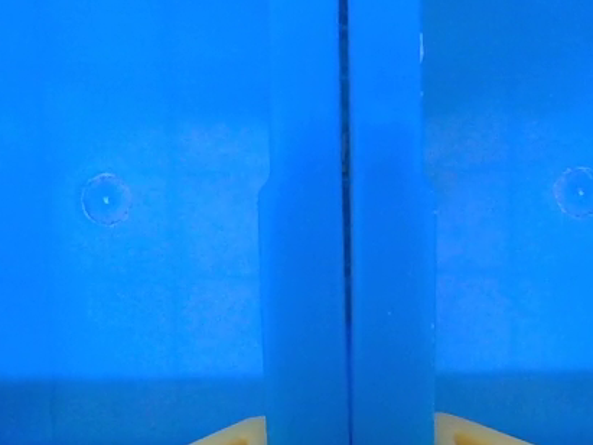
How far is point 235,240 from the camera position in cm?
15.9

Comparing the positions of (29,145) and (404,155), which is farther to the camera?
(29,145)

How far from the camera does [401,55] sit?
0.293 feet

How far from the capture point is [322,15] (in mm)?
90

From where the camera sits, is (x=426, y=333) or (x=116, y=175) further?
(x=116, y=175)

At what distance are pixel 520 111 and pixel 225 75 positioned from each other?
0.271 ft

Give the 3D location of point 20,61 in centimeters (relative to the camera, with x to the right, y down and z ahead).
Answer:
(-7.6, -4.5, 16.3)

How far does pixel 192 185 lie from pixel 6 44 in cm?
6.5

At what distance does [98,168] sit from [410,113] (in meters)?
0.103

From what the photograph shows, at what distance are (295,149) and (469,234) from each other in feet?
0.267

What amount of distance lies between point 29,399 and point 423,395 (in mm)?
125

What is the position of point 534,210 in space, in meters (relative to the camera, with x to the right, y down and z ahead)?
(0.068, -0.004, 0.155)

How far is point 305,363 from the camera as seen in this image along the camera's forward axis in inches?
3.70

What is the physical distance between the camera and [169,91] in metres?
0.160

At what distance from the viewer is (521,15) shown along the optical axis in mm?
153

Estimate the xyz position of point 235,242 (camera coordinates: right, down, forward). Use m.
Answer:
(-0.017, 0.005, 0.159)

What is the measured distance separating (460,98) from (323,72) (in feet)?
0.251

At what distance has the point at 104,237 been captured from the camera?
163 mm

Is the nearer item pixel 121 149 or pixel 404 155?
pixel 404 155

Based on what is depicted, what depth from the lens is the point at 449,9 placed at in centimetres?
15.4

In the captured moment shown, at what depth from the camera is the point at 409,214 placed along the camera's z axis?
91mm
